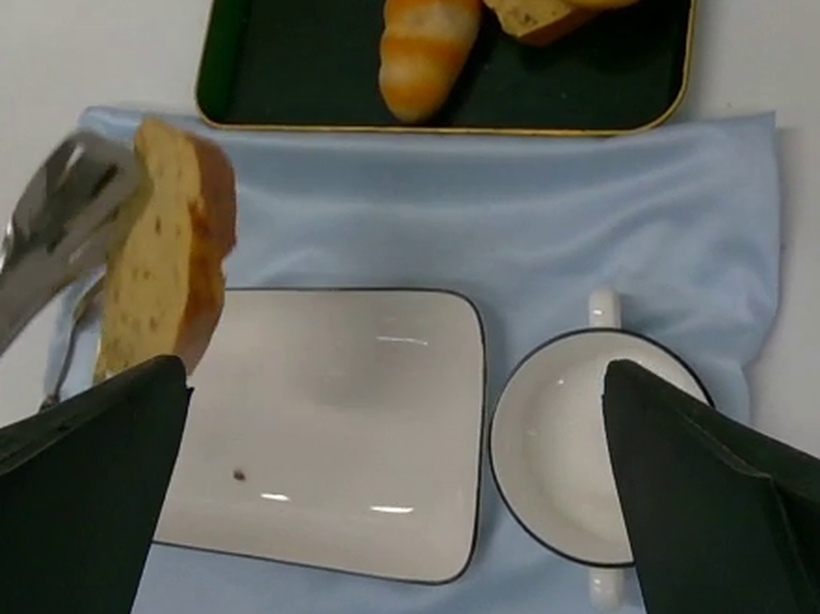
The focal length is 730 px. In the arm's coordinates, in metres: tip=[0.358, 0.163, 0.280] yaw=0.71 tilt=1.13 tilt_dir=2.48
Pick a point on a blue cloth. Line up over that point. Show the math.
Blue cloth: pixel (661, 216)
Going straight down, the gripper lands at: (586, 414)
Offset right in the picture ≈ 0.041 m
Offset up in the picture ≈ 0.100 m
Picture right, in the arm's axes = (cos(yaw), sin(yaw)) = (cos(0.71), sin(0.71)) = (0.758, 0.652)
Picture up, in the arm's axes = (-sin(yaw), cos(yaw)) = (-0.652, 0.758)
Move = offset right * picture right + offset up * picture up = 0.041 * (0.758, 0.652) + 0.100 * (-0.652, 0.758) = (-0.034, 0.103) m
New position = tip + move = (0.358, 0.163) + (-0.034, 0.103) = (0.324, 0.266) m
Distance to move = sqrt((-0.034)^2 + 0.103^2) = 0.108 m
Lined up before moving (within 0.02 m)? 0.108 >= 0.02, so no
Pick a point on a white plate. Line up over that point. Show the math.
White plate: pixel (331, 453)
Going straight down, the gripper lands at: (586, 414)
Offset right in the picture ≈ -0.145 m
Offset up in the picture ≈ -0.020 m
Picture right, in the arm's axes = (cos(yaw), sin(yaw)) = (cos(0.71), sin(0.71)) = (0.758, 0.652)
Picture up, in the arm's axes = (-sin(yaw), cos(yaw)) = (-0.652, 0.758)
Move = offset right * picture right + offset up * picture up = -0.145 * (0.758, 0.652) + (-0.020) * (-0.652, 0.758) = (-0.097, -0.110) m
New position = tip + move = (0.358, 0.163) + (-0.097, -0.110) = (0.261, 0.053) m
Distance to move = sqrt((-0.097)^2 + (-0.110)^2) = 0.147 m
Lined up before moving (within 0.02 m)? 0.147 >= 0.02, so no
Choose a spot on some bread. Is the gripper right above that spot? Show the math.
Bread: pixel (166, 281)
Going straight down, the gripper lands at: (586, 414)
Offset right in the picture ≈ -0.141 m
Offset up in the picture ≈ 0.049 m
Picture right, in the arm's axes = (cos(yaw), sin(yaw)) = (cos(0.71), sin(0.71)) = (0.758, 0.652)
Picture up, in the arm's axes = (-sin(yaw), cos(yaw)) = (-0.652, 0.758)
Move = offset right * picture right + offset up * picture up = -0.141 * (0.758, 0.652) + 0.049 * (-0.652, 0.758) = (-0.139, -0.055) m
New position = tip + move = (0.358, 0.163) + (-0.139, -0.055) = (0.219, 0.108) m
Distance to move = sqrt((-0.139)^2 + (-0.055)^2) = 0.149 m
Lined up (within 0.02 m)? 0.149 >= 0.02, so no
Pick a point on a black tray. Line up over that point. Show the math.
Black tray: pixel (289, 62)
Going straight down, the gripper lands at: (586, 414)
Offset right in the picture ≈ -0.191 m
Offset up in the picture ≈ 0.235 m
Picture right, in the arm's axes = (cos(yaw), sin(yaw)) = (cos(0.71), sin(0.71)) = (0.758, 0.652)
Picture up, in the arm's axes = (-sin(yaw), cos(yaw)) = (-0.652, 0.758)
Move = offset right * picture right + offset up * picture up = -0.191 * (0.758, 0.652) + 0.235 * (-0.652, 0.758) = (-0.298, 0.054) m
New position = tip + move = (0.358, 0.163) + (-0.298, 0.054) = (0.060, 0.217) m
Distance to move = sqrt((-0.298)^2 + 0.054^2) = 0.303 m
Lined up before moving (within 0.02 m)? 0.303 >= 0.02, so no
